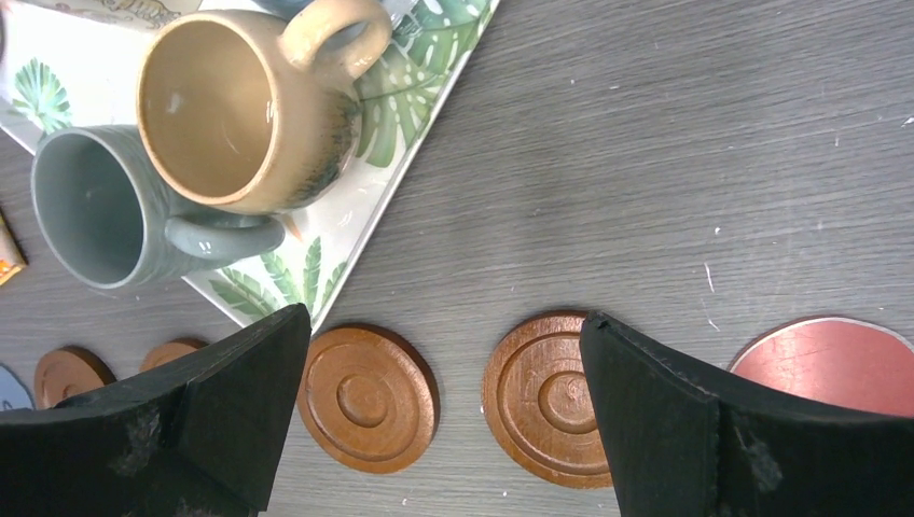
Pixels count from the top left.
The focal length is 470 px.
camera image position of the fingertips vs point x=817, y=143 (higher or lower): Lower.
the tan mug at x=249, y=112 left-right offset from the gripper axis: Left 11.2 centimetres.
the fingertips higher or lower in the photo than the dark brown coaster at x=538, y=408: Higher.
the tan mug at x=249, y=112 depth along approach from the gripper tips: 15.6 centimetres.
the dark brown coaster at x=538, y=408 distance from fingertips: 16.0 centimetres.
